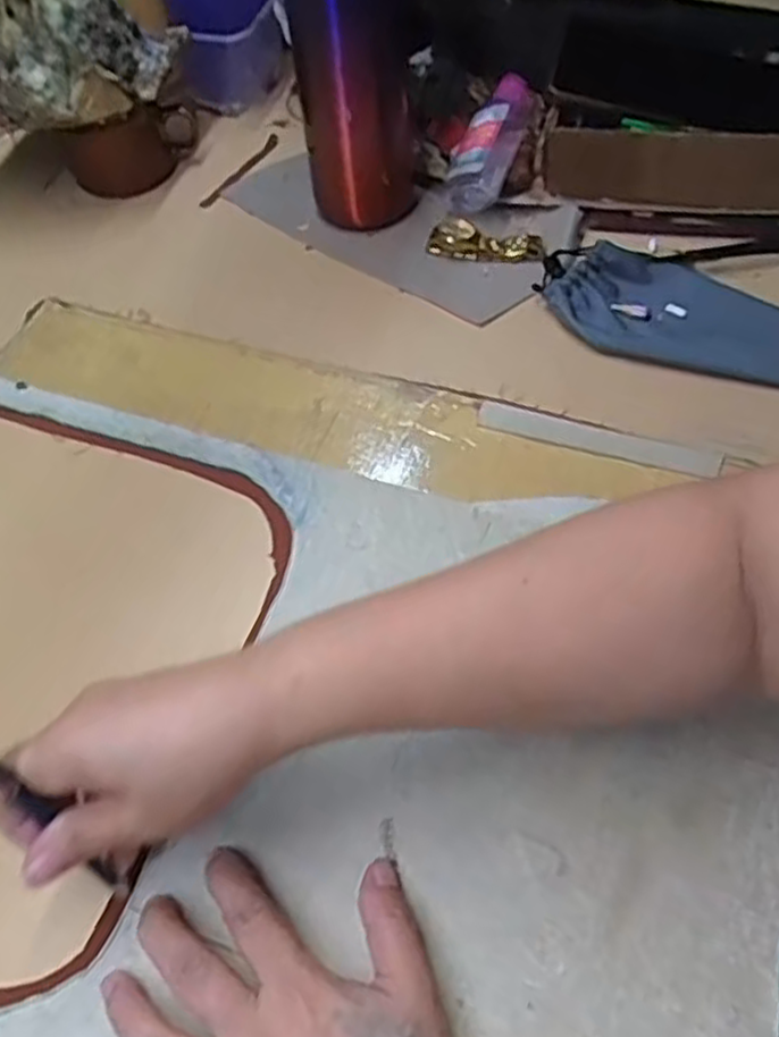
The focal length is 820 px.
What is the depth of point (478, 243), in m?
0.55
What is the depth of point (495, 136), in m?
0.56
